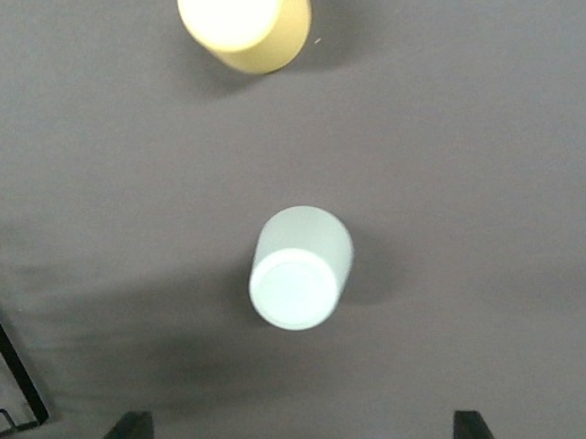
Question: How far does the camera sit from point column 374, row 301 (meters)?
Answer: around 0.411 m

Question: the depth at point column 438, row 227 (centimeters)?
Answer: around 39.0 cm

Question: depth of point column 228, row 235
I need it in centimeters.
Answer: around 40.9 cm

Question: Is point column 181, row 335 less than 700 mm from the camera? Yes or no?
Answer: yes

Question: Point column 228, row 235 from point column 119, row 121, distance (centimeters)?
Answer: around 11.7 cm

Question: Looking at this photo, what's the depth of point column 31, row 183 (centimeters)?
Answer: around 41.3 cm

